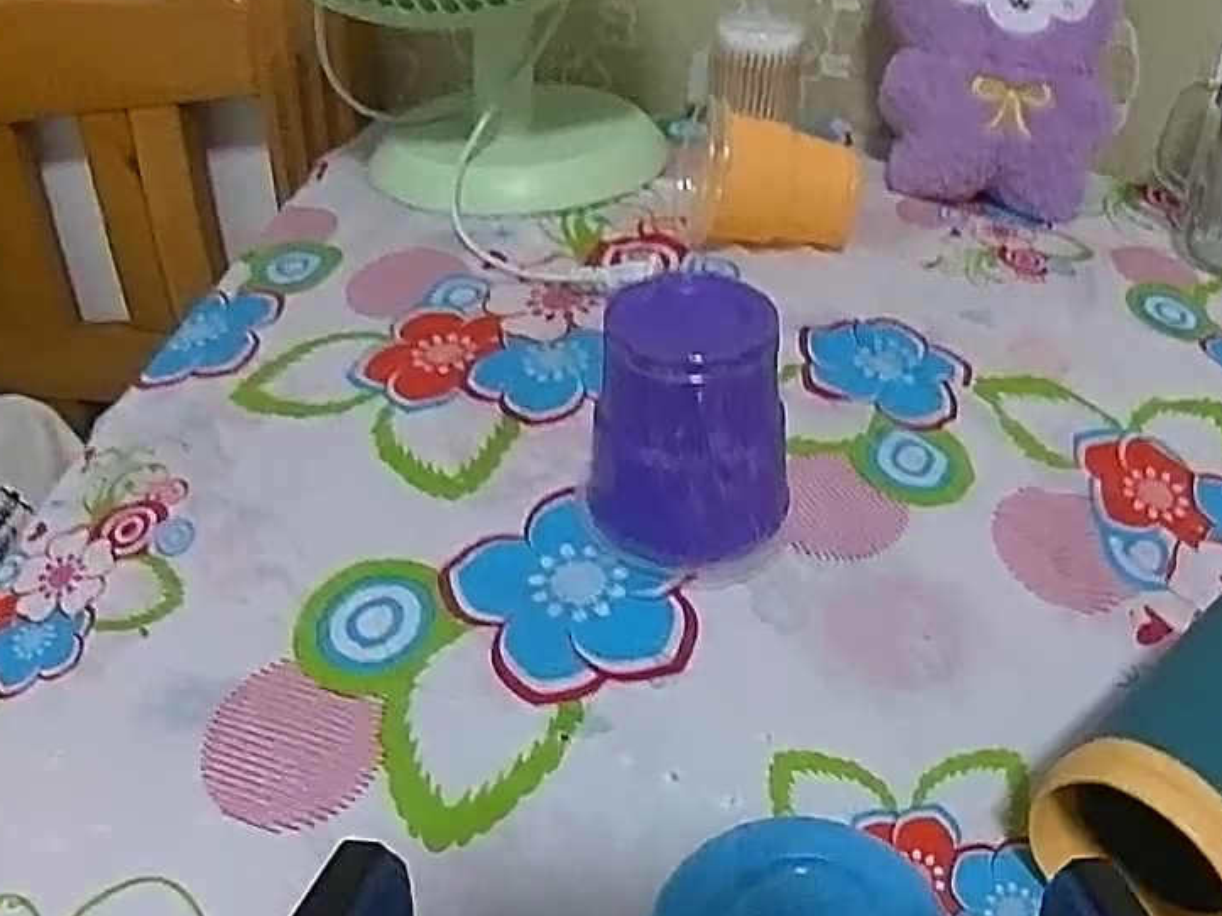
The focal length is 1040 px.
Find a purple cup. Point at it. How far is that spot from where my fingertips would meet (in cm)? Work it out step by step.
Where the fingertips would meet: pixel (713, 851), depth ≈ 13.1 cm
Purple cup: pixel (692, 447), depth ≈ 31.0 cm
Forward = object depth - fingertip depth = 31.0 - 13.1 = 17.9 cm
Right of the fingertips ≈ -0.7 cm
Down from the fingertips ≈ -7.5 cm
Total distance = √(forward² + right² + down²) = √(17.9² + (-0.7)² + (-7.5)²) = 19.4 cm
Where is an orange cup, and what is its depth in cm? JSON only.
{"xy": [776, 185], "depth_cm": 47.0}
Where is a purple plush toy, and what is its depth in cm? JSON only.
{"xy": [1004, 32], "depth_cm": 50.0}
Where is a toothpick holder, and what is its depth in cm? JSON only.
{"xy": [763, 75], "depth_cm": 57.7}
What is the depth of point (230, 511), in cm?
35.1
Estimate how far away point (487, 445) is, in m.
0.385
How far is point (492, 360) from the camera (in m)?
0.425
